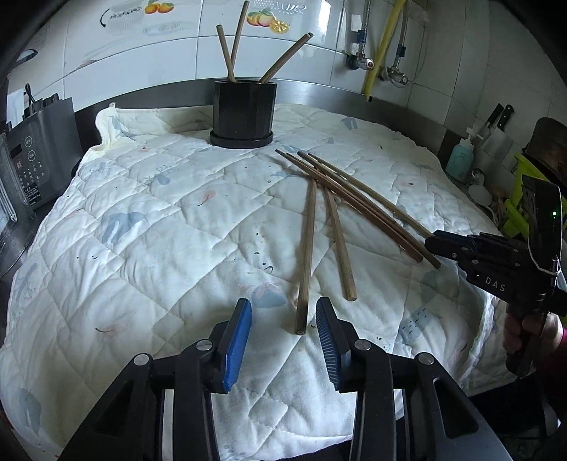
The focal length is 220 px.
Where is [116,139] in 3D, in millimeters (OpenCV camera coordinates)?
(-348, -220, 310)

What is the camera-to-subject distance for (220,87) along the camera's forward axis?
0.26m

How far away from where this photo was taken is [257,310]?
132 mm

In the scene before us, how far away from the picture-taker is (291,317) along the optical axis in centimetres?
13.1

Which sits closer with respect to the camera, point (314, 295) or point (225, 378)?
point (225, 378)

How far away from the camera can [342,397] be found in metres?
0.10

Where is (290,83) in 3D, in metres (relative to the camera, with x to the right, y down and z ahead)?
(0.015, -0.373, 0.396)

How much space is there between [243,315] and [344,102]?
580 millimetres

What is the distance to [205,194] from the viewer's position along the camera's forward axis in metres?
0.21

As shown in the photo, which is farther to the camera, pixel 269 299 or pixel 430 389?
pixel 269 299

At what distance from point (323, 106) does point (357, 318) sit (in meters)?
0.52

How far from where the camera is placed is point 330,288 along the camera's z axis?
0.15 m

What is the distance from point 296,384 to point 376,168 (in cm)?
34.9

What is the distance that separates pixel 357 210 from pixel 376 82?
0.54 metres

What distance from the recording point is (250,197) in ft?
0.72

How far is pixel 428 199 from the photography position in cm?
27.9

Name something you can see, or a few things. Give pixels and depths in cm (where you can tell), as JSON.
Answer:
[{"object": "quilt", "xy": [159, 212], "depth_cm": 18.5}, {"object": "knives", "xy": [498, 115]}, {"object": "others", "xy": [358, 198], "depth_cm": 23.5}]

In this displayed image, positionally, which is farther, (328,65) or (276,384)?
(328,65)
